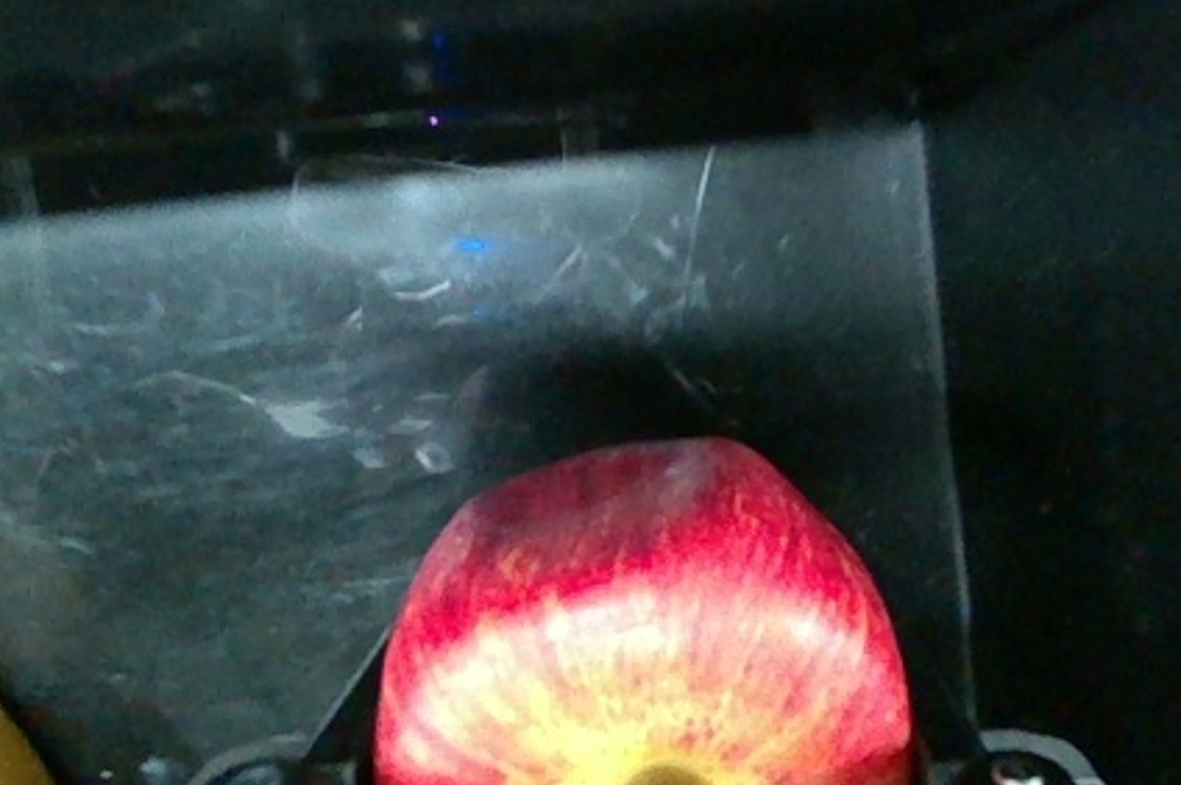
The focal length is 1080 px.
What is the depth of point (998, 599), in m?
0.201
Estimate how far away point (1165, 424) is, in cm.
14.4
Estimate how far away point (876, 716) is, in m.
0.125
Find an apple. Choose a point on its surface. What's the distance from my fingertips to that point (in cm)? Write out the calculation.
Where the fingertips would meet: pixel (659, 670), depth ≈ 16.4 cm
Apple: pixel (647, 697), depth ≈ 12.1 cm
Forward = object depth - fingertip depth = 12.1 - 16.4 = -4.3 cm
Right of the fingertips ≈ 0.1 cm
Down from the fingertips ≈ -1.3 cm
Total distance = √(forward² + right² + down²) = √((-4.3)² + 0.1² + (-1.3)²) = 4.5 cm
